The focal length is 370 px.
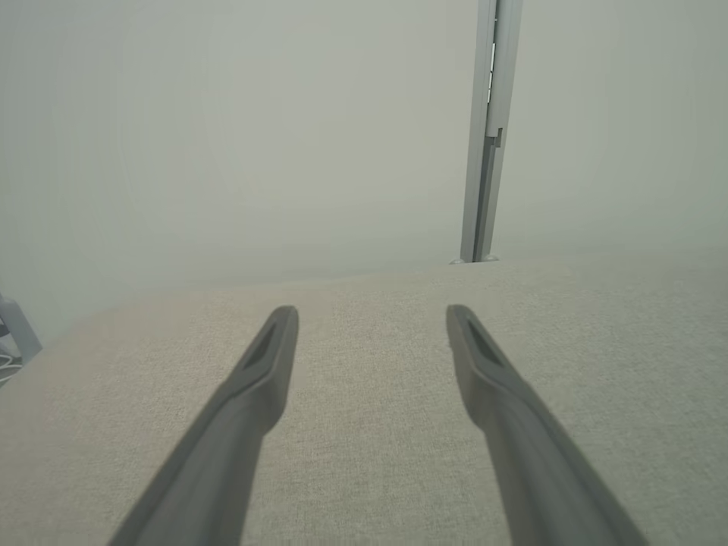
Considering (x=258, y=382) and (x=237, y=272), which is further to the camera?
(x=237, y=272)

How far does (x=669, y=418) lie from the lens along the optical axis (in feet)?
0.781

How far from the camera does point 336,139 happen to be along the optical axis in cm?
68.2

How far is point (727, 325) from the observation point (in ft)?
1.067

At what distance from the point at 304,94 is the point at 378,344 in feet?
1.633

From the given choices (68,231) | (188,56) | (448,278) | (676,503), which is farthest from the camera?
(68,231)

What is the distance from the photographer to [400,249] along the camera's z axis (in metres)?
0.784

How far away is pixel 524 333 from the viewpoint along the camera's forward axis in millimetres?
330

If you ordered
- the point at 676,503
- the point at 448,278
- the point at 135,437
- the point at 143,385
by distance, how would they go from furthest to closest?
the point at 448,278 → the point at 143,385 → the point at 135,437 → the point at 676,503

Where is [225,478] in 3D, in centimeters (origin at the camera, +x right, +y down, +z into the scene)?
(-2.3, 3.4, 6.0)

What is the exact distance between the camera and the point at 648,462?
0.213 metres

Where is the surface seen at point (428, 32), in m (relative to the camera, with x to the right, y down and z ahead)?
(0.106, -0.398, 0.621)

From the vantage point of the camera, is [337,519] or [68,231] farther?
[68,231]

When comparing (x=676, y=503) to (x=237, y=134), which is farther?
(x=237, y=134)

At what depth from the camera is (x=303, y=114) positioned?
25.99 inches

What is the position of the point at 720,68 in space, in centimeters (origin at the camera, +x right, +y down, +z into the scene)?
(67.5, -39.1, 65.9)

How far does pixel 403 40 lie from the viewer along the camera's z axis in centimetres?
62.4

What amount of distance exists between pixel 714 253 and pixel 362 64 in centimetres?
60.9

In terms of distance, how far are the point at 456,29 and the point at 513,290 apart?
47.7 centimetres

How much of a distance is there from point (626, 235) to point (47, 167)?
1154 mm

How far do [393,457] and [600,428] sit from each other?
14.1 cm

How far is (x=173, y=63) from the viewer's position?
0.611 metres

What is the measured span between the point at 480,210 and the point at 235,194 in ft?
1.594
